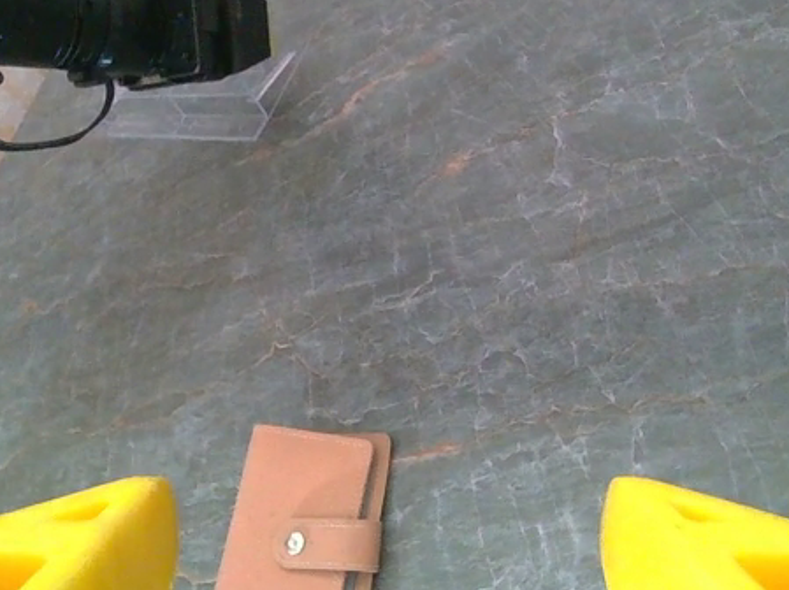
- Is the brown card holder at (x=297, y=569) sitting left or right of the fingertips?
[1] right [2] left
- [2] left
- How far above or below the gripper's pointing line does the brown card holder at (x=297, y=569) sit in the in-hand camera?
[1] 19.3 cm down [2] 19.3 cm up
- [1] 19.3 cm down
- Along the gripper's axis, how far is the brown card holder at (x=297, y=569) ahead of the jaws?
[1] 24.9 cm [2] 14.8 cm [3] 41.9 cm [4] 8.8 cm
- [2] 14.8 cm
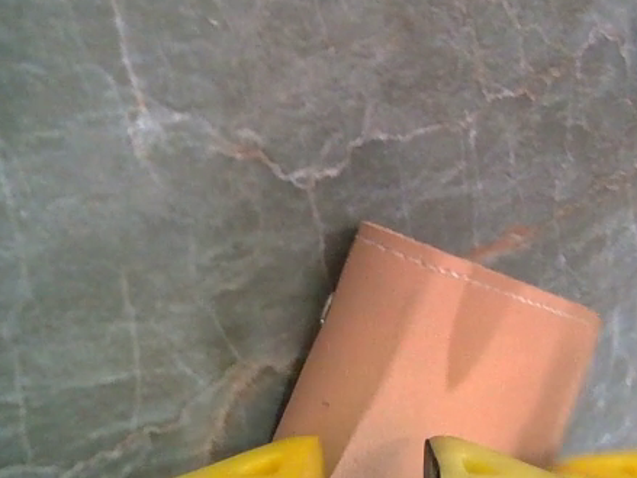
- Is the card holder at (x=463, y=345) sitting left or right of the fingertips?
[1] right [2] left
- [1] right
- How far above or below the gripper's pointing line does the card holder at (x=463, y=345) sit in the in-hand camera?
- 1.9 cm up
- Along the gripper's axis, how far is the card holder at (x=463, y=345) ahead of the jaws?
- 0.8 cm
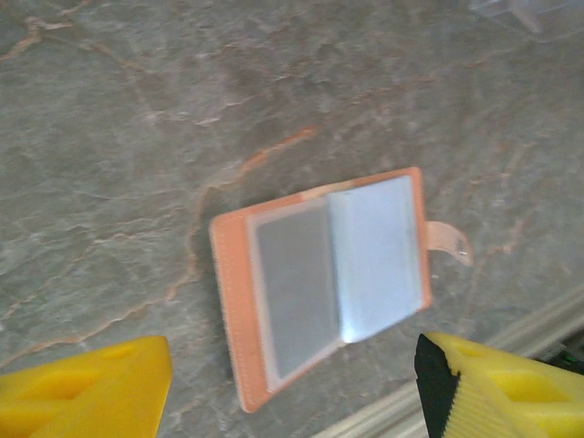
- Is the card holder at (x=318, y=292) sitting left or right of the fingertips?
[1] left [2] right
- [2] right
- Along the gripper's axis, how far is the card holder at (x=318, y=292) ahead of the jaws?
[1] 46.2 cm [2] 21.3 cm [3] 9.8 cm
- [3] 9.8 cm
